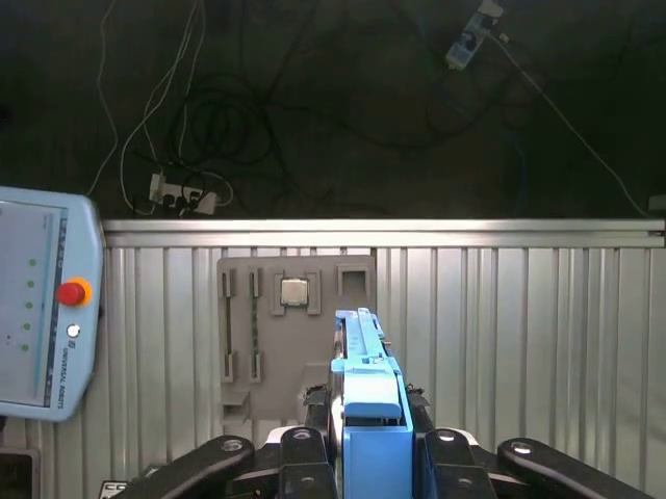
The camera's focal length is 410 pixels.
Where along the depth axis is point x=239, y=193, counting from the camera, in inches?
I'd say 54.3 in.
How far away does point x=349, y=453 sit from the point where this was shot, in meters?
0.118 m from the camera.
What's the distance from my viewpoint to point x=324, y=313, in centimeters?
Close to 53.9 cm.
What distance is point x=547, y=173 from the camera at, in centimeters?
135.8 cm.
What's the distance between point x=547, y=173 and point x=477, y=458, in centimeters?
~145.6 cm
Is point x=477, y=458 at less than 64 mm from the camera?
Nope
